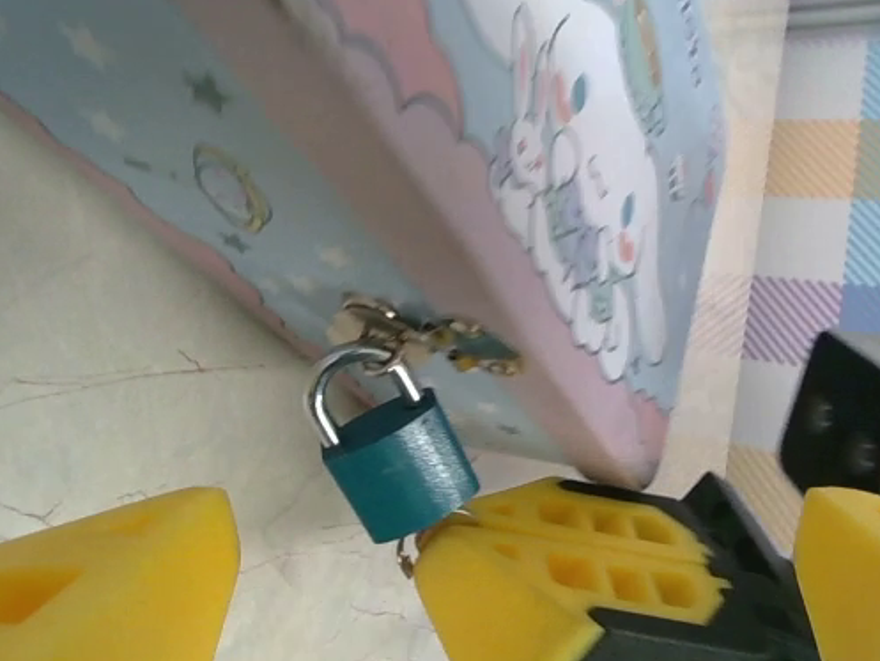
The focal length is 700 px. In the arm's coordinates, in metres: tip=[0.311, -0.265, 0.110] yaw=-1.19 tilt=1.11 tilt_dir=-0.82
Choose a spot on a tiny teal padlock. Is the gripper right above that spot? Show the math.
Tiny teal padlock: at (399, 456)
Spot straight below the gripper: (101, 417)
Error right in the picture ≈ 0.024 m
Error up in the picture ≈ -0.007 m
Picture right, in the arm's axes = (cos(yaw), sin(yaw)) = (cos(-1.19), sin(-1.19)) = (0.372, -0.928)
Picture up, in the arm's axes = (-sin(yaw), cos(yaw)) = (0.928, 0.372)
Move = error right × picture right + error up × picture up = 0.024 × (0.372, -0.928) + (-0.007) × (0.928, 0.372) = (0.002, -0.025) m
Target = tip + move = (0.311, -0.265) + (0.002, -0.025) = (0.313, -0.290) m
Length of the move = √(0.002² + (-0.025)²) = 0.025 m
Lined up (within 0.02 m)? 0.025 ≥ 0.02, so no
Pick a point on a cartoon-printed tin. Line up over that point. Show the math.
Cartoon-printed tin: at (487, 101)
Spot straight below the gripper: (101, 417)
Error right in the picture ≈ 0.014 m
Error up in the picture ≈ 0.057 m
Picture right, in the arm's axes = (cos(yaw), sin(yaw)) = (cos(-1.19), sin(-1.19)) = (0.372, -0.928)
Picture up, in the arm's axes = (-sin(yaw), cos(yaw)) = (0.928, 0.372)
Move = error right × picture right + error up × picture up = 0.014 × (0.372, -0.928) + 0.057 × (0.928, 0.372) = (0.058, 0.008) m
Target = tip + move = (0.311, -0.265) + (0.058, 0.008) = (0.369, -0.257) m
Length of the move = √(0.058² + 0.008²) = 0.059 m
Lined up before the move (within 0.02 m)? 0.059 ≥ 0.02, so no
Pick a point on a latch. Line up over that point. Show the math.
Latch: at (434, 337)
Spot straight below the gripper: (101, 417)
Error right in the picture ≈ 0.026 m
Error up in the picture ≈ 0.017 m
Picture right, in the arm's axes = (cos(yaw), sin(yaw)) = (cos(-1.19), sin(-1.19)) = (0.372, -0.928)
Picture up, in the arm's axes = (-sin(yaw), cos(yaw)) = (0.928, 0.372)
Move = error right × picture right + error up × picture up = 0.026 × (0.372, -0.928) + 0.017 × (0.928, 0.372) = (0.025, -0.018) m
Target = tip + move = (0.311, -0.265) + (0.025, -0.018) = (0.336, -0.283) m
Length of the move = √(0.025² + (-0.018)²) = 0.031 m
Lined up before the move (within 0.02 m)? 0.031 ≥ 0.02, so no
